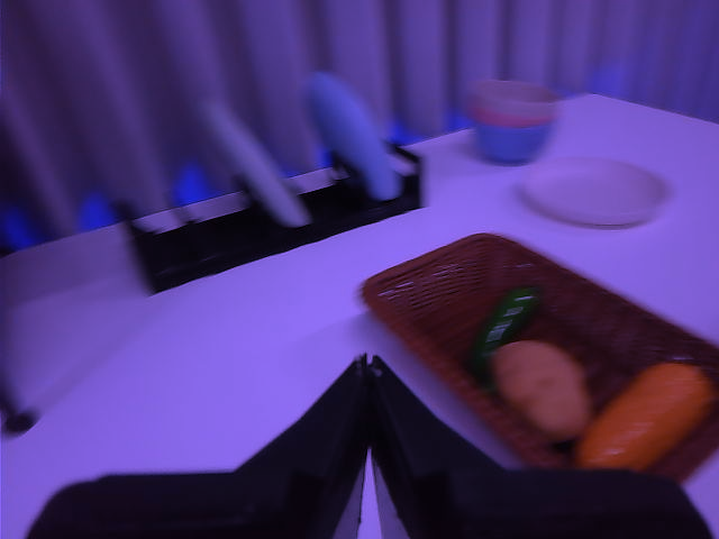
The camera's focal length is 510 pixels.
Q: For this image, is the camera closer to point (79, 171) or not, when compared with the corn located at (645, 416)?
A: No.
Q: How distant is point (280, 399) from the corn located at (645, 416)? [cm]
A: Around 28.8 cm.
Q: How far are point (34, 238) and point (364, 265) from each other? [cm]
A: Around 48.2 cm.
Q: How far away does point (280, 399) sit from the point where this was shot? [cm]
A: Around 45.6 cm.
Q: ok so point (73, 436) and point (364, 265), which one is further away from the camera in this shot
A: Point (364, 265).
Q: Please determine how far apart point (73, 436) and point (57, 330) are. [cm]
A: Around 16.1 cm.
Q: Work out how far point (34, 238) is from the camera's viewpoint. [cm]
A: Around 72.7 cm.
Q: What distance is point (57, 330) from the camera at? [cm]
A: Around 54.9 cm.
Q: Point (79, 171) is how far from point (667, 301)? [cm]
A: Around 75.9 cm.
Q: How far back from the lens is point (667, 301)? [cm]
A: Around 54.2 cm.
